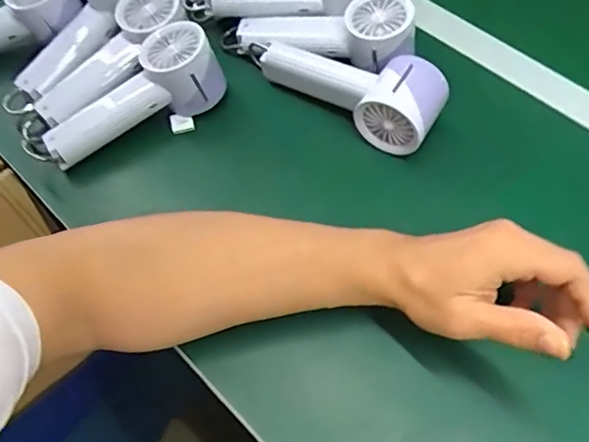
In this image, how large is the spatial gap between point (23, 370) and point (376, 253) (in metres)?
0.235

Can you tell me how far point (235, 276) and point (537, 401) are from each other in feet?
0.806

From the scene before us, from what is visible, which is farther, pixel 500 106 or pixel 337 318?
pixel 500 106

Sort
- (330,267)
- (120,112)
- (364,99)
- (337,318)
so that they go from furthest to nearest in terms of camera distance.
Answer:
(120,112) > (364,99) > (337,318) > (330,267)

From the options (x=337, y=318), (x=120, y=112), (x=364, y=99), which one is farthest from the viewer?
(x=120, y=112)

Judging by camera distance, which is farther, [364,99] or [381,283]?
[364,99]

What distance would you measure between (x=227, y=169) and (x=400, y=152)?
0.575ft

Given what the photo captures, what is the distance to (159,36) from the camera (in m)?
0.510

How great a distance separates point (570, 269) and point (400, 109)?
7.42 inches

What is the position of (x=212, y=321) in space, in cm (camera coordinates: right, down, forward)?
(-6.0, 7.4, 40.9)

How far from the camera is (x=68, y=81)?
1.780ft

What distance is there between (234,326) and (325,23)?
314mm

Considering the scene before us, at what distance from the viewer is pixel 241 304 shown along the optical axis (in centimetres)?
40.3

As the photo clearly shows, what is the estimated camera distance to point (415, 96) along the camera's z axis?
472mm

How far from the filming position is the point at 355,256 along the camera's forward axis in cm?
37.9

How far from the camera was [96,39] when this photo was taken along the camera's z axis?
549mm

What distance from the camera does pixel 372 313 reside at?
1.356 ft

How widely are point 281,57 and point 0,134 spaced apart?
28.5cm

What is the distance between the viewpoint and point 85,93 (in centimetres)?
53.2

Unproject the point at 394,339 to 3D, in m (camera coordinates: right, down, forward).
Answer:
(0.075, 0.089, 0.420)

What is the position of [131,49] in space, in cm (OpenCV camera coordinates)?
(-15.5, -16.3, 53.1)

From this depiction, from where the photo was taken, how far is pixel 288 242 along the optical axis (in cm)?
38.6
